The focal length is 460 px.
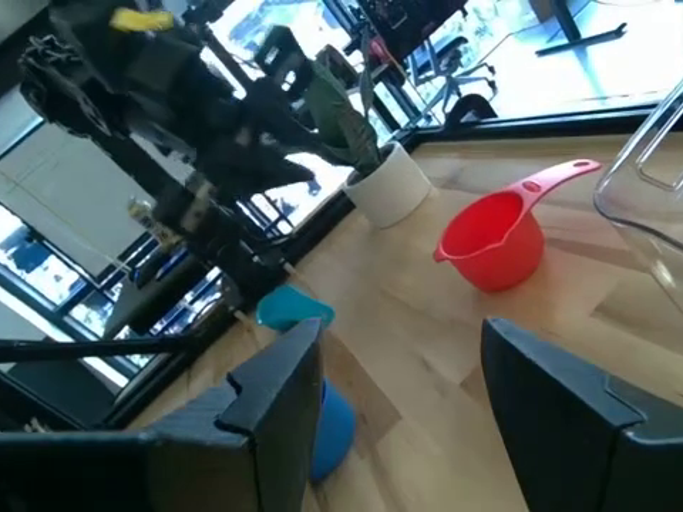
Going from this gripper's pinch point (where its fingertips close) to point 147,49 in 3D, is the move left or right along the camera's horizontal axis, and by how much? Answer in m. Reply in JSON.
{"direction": "left", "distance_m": 0.152}

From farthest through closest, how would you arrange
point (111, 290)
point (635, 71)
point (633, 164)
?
1. point (111, 290)
2. point (635, 71)
3. point (633, 164)

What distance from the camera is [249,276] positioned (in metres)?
0.74

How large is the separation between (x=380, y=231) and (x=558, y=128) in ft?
0.83

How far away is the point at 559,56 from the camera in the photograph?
10.376 ft

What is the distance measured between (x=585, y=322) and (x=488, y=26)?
3.86 m

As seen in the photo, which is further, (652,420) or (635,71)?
(635,71)

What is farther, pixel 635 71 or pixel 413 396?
pixel 635 71

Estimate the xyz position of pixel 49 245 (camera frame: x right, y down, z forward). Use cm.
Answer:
(-205.5, -7.5, 332.6)

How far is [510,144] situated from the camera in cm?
55.8

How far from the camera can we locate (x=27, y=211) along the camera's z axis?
315.2cm

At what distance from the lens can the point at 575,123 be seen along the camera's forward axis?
0.46m

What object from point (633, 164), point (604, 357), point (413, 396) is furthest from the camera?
point (413, 396)

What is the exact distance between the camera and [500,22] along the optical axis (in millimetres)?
3554

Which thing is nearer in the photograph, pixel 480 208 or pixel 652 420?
pixel 652 420

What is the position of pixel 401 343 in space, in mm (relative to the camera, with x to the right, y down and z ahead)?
(54, 78, 410)

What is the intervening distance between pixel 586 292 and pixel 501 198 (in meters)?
0.11

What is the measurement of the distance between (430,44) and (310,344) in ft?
12.34

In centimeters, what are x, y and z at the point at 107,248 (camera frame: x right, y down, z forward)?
(-165.3, -5.5, 333.4)

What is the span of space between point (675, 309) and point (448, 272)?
0.21 meters

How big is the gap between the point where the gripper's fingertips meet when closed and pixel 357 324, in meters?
0.38

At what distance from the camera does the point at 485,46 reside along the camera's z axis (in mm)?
3556

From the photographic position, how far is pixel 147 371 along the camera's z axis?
807mm

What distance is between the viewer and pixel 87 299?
11.359ft

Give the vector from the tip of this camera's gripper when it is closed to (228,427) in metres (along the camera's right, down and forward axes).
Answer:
(-0.030, 0.003, -0.049)

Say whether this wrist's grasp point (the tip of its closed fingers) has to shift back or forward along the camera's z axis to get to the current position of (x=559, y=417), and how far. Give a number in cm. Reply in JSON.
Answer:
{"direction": "back", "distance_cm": 3.8}

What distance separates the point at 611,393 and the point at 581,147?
0.44 meters
